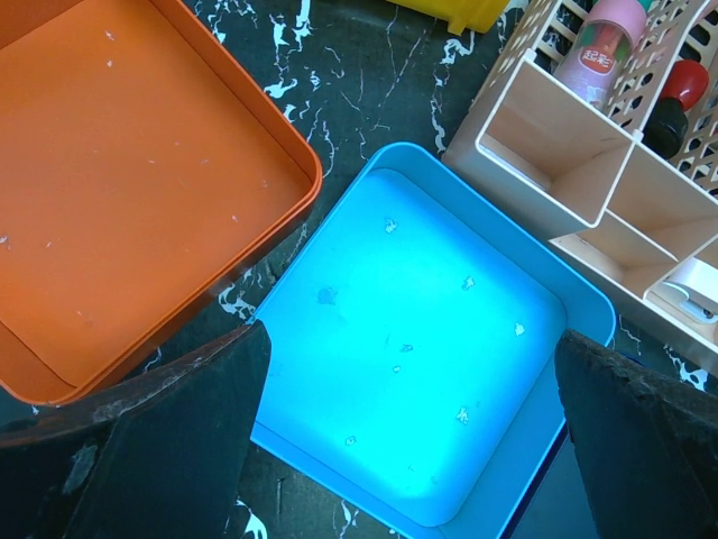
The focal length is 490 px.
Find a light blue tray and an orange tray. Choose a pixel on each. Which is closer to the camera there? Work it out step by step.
Light blue tray: pixel (419, 309), depth ~ 32.9 cm
Orange tray: pixel (135, 171), depth ~ 28.7 cm
Comparison: 28.7 < 32.9
Answer: orange tray
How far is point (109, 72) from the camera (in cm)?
28.8
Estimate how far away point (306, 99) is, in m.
0.321
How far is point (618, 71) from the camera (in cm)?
33.9
